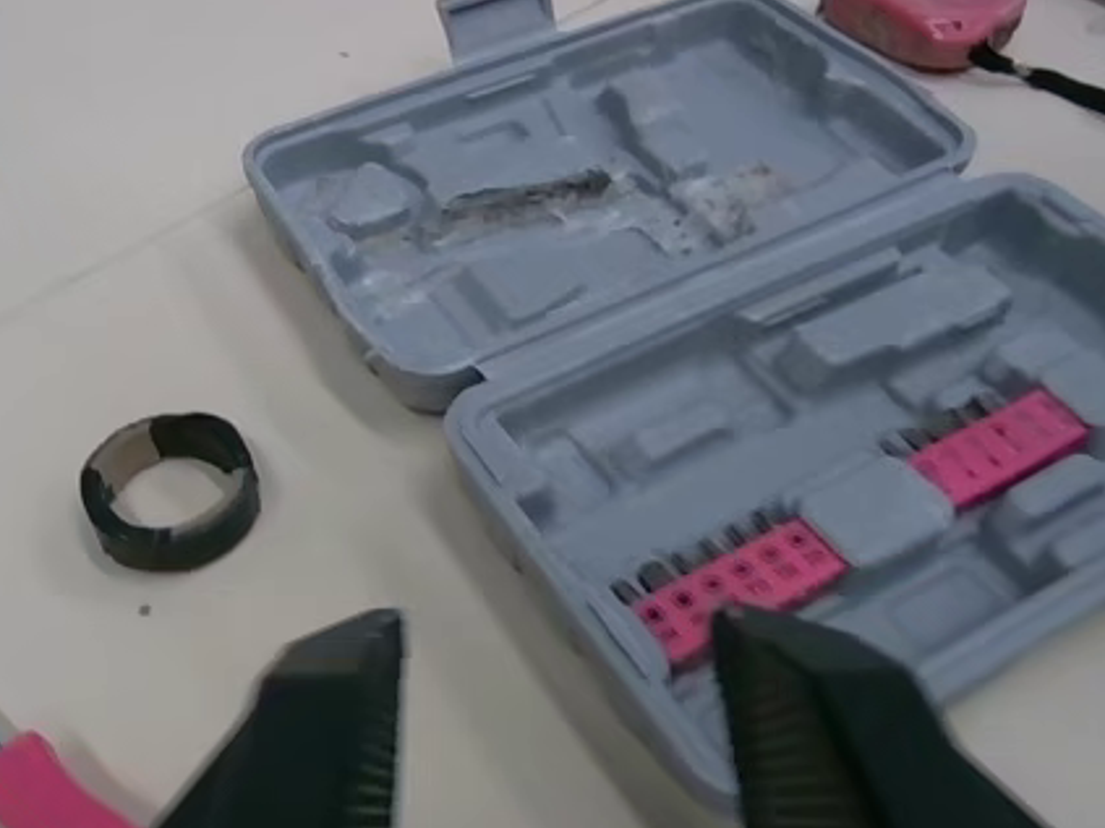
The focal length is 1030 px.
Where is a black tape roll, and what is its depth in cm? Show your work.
Location: (202, 437)
Endpoints: (95, 527), (249, 456)
Apparent span = √((249 - 95)² + (527 - 456)²) = 170 px
Real span ≈ 4.2 cm
Distance from the camera = focal length × real span / apparent span = 1030 × 4.2 / 170 = 25.4 cm
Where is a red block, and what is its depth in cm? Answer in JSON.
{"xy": [782, 568], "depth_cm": 22.9}
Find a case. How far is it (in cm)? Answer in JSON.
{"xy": [683, 259], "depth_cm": 30.6}
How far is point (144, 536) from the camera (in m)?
0.25
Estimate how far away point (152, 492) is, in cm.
27.6
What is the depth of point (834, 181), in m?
0.33
